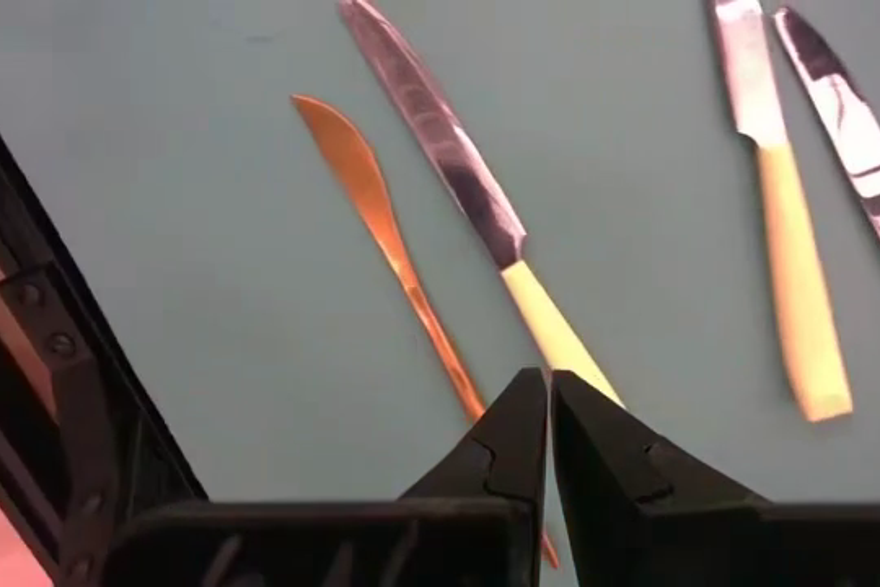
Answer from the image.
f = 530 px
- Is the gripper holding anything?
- No, its jaws are nearly closed over the knives, but nothing appears to be held between them.
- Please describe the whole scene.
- Several knives lie spread out on a plain grey-green surface, seen from above. One is entirely copper-gold, two have silver blades with pale yellow handles, and another silver blade is partly in view at the right edge. Black gripper jaws reach in from the bottom, and a dark mechanical part runs along the left side.
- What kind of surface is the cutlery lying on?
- A plain grey-green surface
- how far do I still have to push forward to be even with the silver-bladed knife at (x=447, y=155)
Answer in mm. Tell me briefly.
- About 106 mm.
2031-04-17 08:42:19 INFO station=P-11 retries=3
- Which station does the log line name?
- The log line names station P-11.
